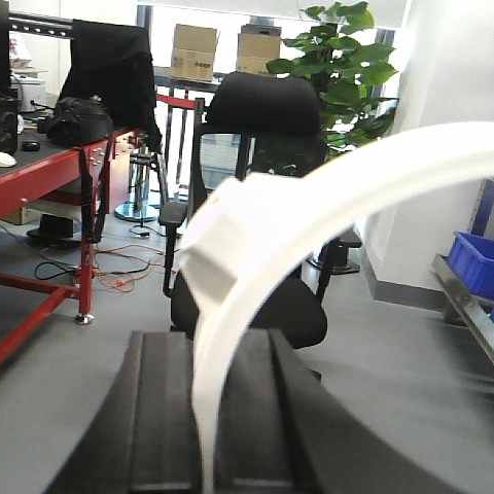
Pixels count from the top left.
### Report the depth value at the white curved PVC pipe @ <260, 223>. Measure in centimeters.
The camera is 8.5 cm from the white curved PVC pipe @ <260, 223>.

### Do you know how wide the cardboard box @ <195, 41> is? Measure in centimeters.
I'd say 24.0 cm.

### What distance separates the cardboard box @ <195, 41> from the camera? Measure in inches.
113.2 in.

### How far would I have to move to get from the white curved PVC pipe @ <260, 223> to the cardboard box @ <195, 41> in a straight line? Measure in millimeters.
Roughly 2981 mm in a straight line.

